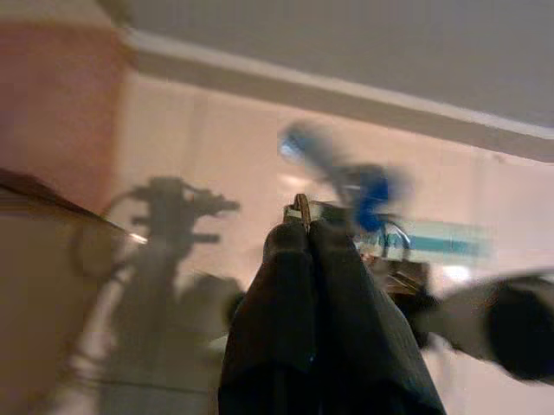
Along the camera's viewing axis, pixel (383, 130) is 28 in out.
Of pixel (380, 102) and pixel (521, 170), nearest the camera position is pixel (380, 102).
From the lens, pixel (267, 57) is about 22 in away.
